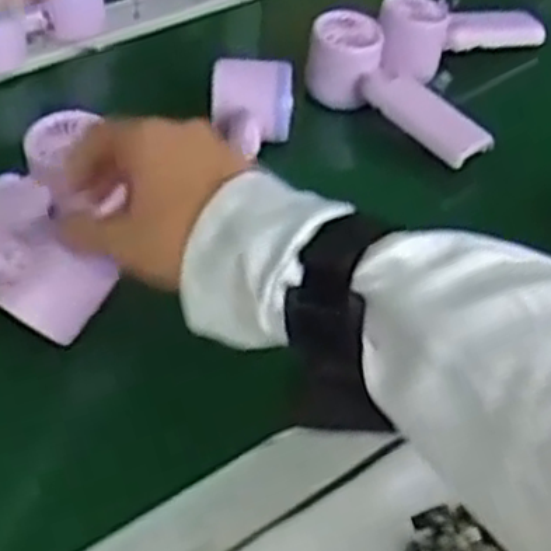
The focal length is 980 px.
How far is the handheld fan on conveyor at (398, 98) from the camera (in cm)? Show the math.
Edges: (314, 20), (462, 168)
Real span ≈ 15.5 cm
Span in pixels = √((462 − 314)² + (168 − 20)²) = 209 px
Distance = focal length × real span / span in pixels = 980 × 15.5 / 209 = 72.7 cm
